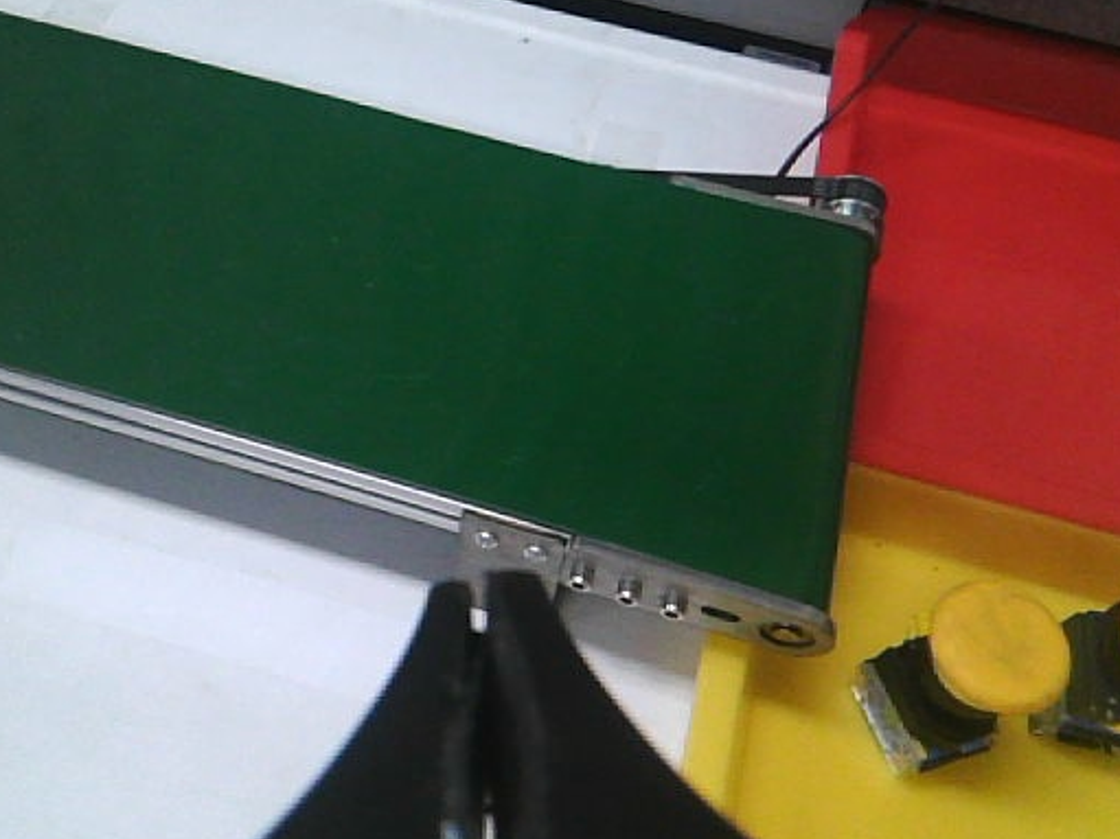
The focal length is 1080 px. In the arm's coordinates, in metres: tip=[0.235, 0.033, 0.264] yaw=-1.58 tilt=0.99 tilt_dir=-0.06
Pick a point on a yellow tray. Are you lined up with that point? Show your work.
Yellow tray: pixel (1040, 826)
Going straight down, the gripper lands: below the picture
Gap right in the picture ≈ 0.188 m
Gap up in the picture ≈ 0.043 m
Picture right, in the arm's axes = (cos(yaw), sin(yaw)) = (cos(-1.58), sin(-1.58)) = (-0.009, -1.000)
Picture up, in the arm's axes = (-sin(yaw), cos(yaw)) = (1.000, -0.009)
Move = gap right × picture right + gap up × picture up = 0.188 × (-0.009, -1.000) + 0.043 × (1.000, -0.009) = (0.041, -0.188) m
Goal = tip + move = (0.235, 0.033) + (0.041, -0.188) = (0.276, -0.155) m
Distance to move = √(0.041² + (-0.188)²) = 0.192 m
Lined up (within 0.02 m)? 0.192 ≥ 0.02, so no
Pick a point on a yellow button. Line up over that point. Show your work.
Yellow button: pixel (1000, 651)
Going straight down, the gripper lands: below the picture
Gap right in the picture ≈ 0.150 m
Gap up in the picture ≈ 0.070 m
Picture right, in the arm's axes = (cos(yaw), sin(yaw)) = (cos(-1.58), sin(-1.58)) = (-0.009, -1.000)
Picture up, in the arm's axes = (-sin(yaw), cos(yaw)) = (1.000, -0.009)
Move = gap right × picture right + gap up × picture up = 0.150 × (-0.009, -1.000) + 0.070 × (1.000, -0.009) = (0.069, -0.151) m
Goal = tip + move = (0.235, 0.033) + (0.069, -0.151) = (0.304, -0.118) m
Distance to move = √(0.069² + (-0.151)²) = 0.166 m
Lined up before moving (within 0.02 m)? 0.166 ≥ 0.02, so no
